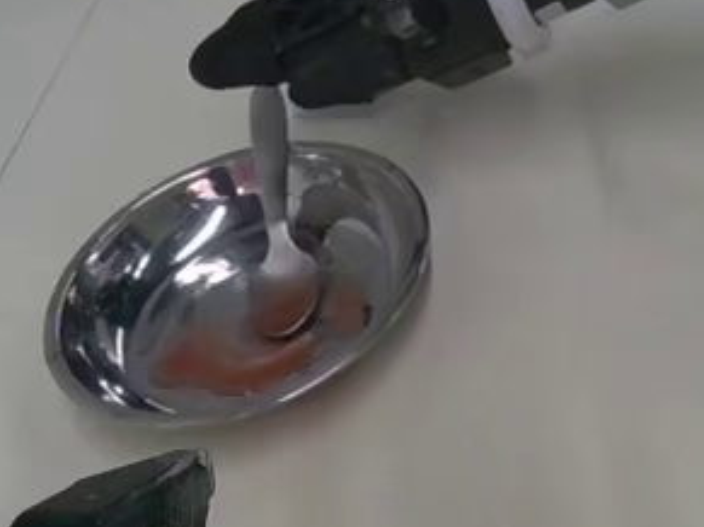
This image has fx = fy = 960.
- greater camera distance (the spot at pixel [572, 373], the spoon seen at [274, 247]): the spoon seen at [274, 247]
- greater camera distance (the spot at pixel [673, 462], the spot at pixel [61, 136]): the spot at pixel [61, 136]
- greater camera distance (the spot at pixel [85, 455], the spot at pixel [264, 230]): the spot at pixel [264, 230]
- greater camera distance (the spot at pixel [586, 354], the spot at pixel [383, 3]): the spot at pixel [383, 3]
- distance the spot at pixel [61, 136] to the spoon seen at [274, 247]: 191 millimetres
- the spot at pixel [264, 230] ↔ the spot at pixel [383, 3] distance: 95 millimetres
